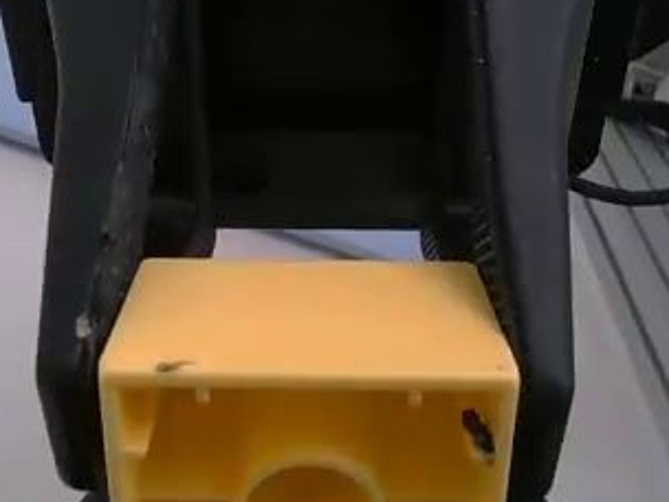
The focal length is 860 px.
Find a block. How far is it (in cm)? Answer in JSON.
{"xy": [311, 415], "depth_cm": 6.8}
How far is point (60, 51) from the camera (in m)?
0.09
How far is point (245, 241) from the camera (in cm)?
50.9
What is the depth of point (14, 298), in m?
0.41
